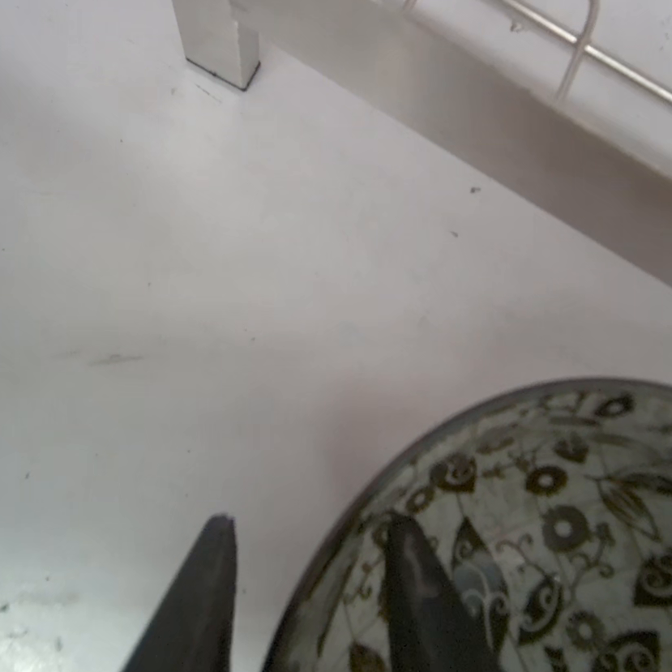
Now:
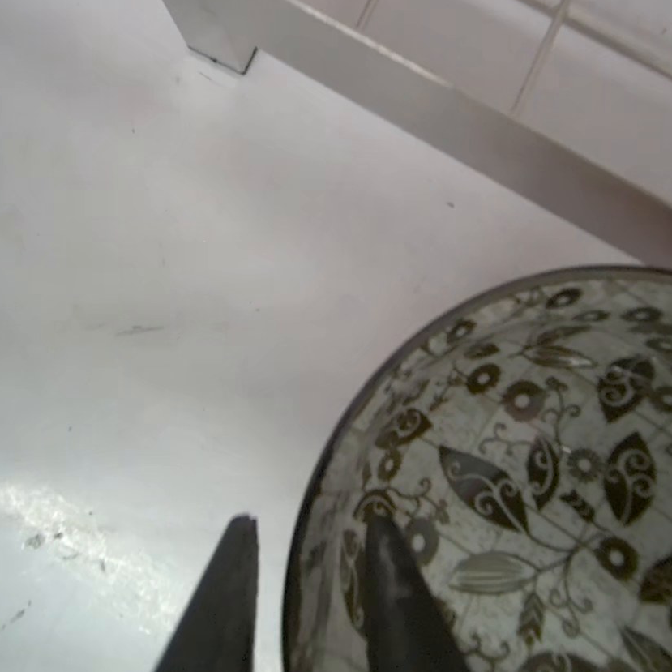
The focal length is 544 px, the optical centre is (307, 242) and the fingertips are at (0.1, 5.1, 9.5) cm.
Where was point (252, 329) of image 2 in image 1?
[242, 361]
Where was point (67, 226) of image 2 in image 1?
[36, 243]
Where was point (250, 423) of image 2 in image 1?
[236, 467]
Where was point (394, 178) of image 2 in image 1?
[399, 205]
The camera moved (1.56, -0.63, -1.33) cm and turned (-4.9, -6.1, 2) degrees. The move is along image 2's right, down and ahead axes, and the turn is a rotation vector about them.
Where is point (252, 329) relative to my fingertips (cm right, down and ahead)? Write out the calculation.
Match in image 1: (242, 361)
Lens distortion: small
Without the rotation = (242, 361) rotated by (4.9, 6.1, -2) degrees = (304, 314)
Parallax in x = 304 - 252 = 52 px
Pixels from centre = 304 - 307 = -3 px
Depth = (focal length * move right - pixels from centre * move ahead) / parallax = (544 * 1.56 - (-3) * (-1.33)) / 52 = (848.64 - 3.99) / 52 = 844.65 / 52 = 16.2 cm
Right of the camera ~ -1.6 cm
Down from the camera ~ 2.4 cm
Offset = (right, down, depth) - fingertips = (-1.6, 2.4, 16.2) - (0.1, 5.1, 9.5) = (-1.7, -2.7, 6.7) cm
Would the fingertips close on that exact spot? no
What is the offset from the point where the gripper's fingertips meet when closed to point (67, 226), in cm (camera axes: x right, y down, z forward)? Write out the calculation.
Match in image 1: (36, 243)
Lens distortion: small
Without the rotation = (36, 243) rotated by (4.9, 6.1, -2) degrees = (104, 205)
Parallax in x = 104 - 67 = 37 px
Pixels from centre = 104 - 307 = -203 px
Depth = (focal length * move right - pixels from centre * move ahead) / parallax = (544 * 1.56 - (-203) * (-1.33)) / 37 = (848.64 - 269.99) / 37 = 578.65 / 37 = 15.6 cm
Right of the camera = (x - centre x) * depth / focal length = (67 - 307) * 15.6 / 544 = -6.9 cm
Down from the camera = (y - centre y) * depth / focal length = (226 - 242) * 15.6 / 544 = -0.5 cm
Offset = (right, down, depth) - fingertips = (-6.9, -0.5, 15.6) - (0.1, 5.1, 9.5) = (-7.0, -5.6, 6.1) cm
Would the fingertips close on that exact spot? no
